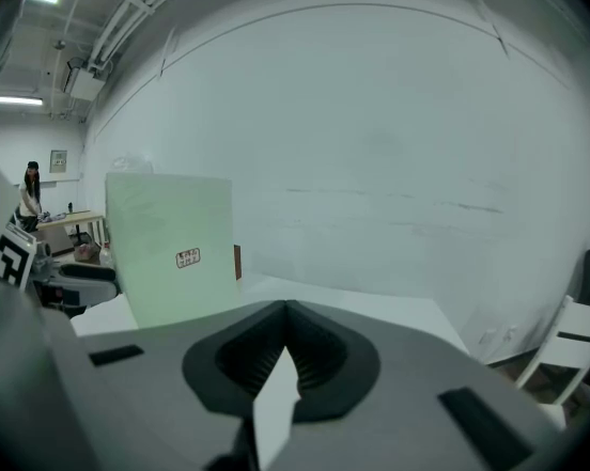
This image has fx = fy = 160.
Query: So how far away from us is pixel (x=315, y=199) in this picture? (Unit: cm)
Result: 64.9 centimetres.
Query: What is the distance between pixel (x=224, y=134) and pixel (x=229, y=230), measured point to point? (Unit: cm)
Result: 66.9 centimetres.
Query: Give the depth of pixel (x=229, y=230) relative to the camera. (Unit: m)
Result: 0.307 metres.
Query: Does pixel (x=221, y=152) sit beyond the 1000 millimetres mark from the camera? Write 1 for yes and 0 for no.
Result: 0
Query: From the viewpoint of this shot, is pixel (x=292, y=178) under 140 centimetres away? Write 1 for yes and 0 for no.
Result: 1
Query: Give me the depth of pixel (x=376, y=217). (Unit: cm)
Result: 60.5 centimetres.
